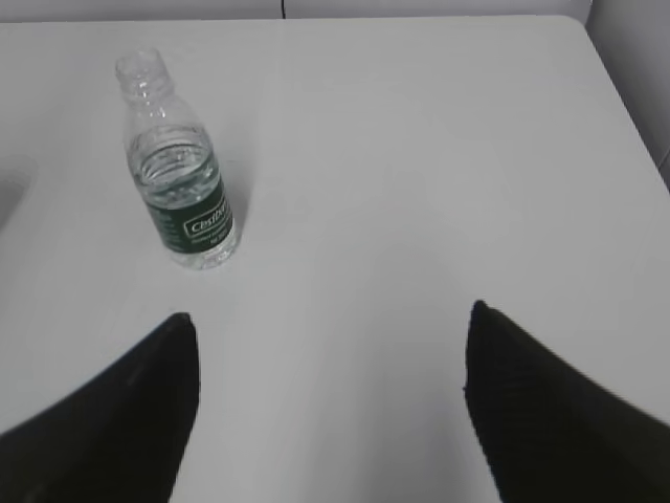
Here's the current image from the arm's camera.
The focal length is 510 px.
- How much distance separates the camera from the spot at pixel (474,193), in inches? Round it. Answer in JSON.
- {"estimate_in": 19}
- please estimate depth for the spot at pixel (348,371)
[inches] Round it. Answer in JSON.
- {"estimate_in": 15}
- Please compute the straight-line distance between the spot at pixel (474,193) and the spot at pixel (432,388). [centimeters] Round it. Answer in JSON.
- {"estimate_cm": 19}
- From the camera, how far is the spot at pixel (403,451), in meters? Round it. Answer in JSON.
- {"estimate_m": 0.33}
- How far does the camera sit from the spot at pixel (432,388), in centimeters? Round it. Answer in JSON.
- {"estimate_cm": 36}
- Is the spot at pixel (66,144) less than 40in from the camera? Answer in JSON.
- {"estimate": true}
